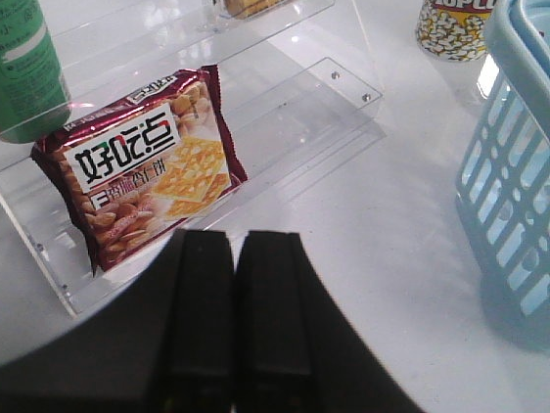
### Would the horizontal pixel coordinate of the centre be larger than that of the dark red snack bag near (137, 167)?
yes

### Which half of the photo, right or left, would you crop off to keep the dark red snack bag near (137, 167)?
right

